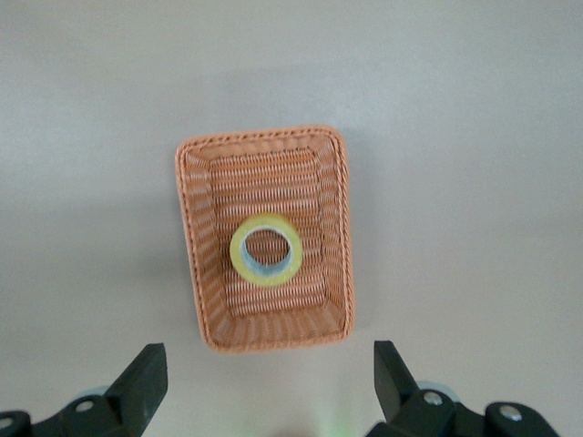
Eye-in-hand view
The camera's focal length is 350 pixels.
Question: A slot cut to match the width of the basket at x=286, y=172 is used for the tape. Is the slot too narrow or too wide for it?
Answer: too wide

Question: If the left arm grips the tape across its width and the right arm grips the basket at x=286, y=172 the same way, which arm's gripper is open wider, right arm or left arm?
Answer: right arm

